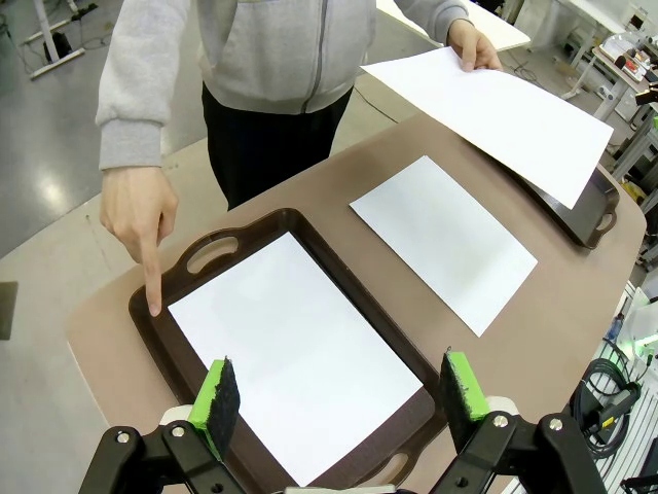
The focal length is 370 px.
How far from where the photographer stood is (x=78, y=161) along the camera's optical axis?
65.48 inches

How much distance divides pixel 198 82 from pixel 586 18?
3.558m

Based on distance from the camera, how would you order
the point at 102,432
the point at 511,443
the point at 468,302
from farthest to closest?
the point at 102,432 > the point at 468,302 > the point at 511,443

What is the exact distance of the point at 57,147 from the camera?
169.2 cm

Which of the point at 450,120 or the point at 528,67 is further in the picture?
the point at 528,67

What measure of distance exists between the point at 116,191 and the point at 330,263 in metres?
0.302

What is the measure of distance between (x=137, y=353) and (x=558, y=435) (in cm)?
49.4

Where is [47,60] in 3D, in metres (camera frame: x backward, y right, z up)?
(-2.082, -2.263, 1.537)

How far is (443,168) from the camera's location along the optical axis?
68.3 cm

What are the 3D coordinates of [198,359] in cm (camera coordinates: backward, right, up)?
(-44.7, -16.7, -14.1)

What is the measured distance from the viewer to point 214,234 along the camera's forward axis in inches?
20.03

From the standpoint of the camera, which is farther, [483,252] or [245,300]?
[483,252]

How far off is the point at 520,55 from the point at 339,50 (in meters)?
3.480

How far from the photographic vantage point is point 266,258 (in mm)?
531

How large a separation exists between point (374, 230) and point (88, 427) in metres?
1.294

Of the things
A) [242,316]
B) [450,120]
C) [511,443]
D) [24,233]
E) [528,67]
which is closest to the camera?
[511,443]

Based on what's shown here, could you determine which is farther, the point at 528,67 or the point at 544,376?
the point at 528,67

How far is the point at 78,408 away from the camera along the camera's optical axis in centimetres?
110.3

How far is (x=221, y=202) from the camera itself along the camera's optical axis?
5.508ft

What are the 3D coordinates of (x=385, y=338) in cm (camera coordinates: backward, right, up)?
(-49.6, 7.8, -11.9)

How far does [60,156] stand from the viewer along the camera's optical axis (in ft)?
5.445

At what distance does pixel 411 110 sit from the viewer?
2.185m

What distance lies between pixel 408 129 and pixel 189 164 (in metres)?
1.371
